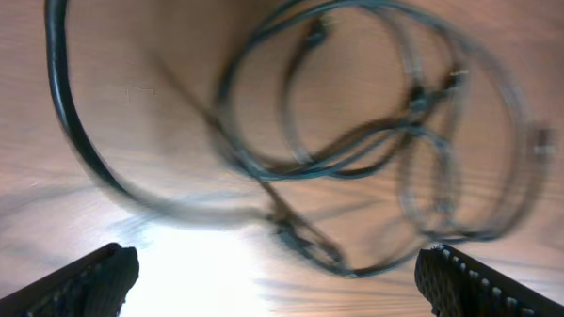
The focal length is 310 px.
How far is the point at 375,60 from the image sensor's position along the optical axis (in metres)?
0.269

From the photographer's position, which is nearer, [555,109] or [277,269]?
[277,269]

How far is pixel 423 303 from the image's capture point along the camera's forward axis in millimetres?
313

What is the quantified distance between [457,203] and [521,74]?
15.6cm

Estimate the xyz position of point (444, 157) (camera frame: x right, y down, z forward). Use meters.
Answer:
(0.161, -0.001, 0.302)

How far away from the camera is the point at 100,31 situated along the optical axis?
20.4 centimetres

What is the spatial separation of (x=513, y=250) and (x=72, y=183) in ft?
1.430

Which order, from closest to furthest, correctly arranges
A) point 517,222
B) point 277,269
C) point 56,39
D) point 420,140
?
1. point 56,39
2. point 277,269
3. point 420,140
4. point 517,222

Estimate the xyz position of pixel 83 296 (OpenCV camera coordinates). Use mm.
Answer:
(-48, 33, 73)

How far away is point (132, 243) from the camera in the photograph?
0.223 meters

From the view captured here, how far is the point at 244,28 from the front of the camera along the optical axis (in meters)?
0.232

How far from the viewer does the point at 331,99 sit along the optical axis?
0.260m

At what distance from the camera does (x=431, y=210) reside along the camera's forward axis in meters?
0.304

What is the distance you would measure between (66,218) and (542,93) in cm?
46.9

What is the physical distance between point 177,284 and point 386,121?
22.3cm

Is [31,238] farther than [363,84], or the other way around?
[363,84]

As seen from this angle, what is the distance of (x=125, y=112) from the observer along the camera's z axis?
213 millimetres

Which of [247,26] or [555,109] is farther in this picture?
[555,109]

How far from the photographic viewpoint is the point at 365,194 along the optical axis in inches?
10.99

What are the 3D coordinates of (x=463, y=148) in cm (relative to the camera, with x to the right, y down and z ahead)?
(18.4, -1.1, 30.9)

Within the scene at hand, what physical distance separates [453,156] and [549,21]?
0.624 feet

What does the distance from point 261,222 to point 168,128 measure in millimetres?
104

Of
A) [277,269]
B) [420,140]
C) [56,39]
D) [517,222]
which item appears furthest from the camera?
[517,222]
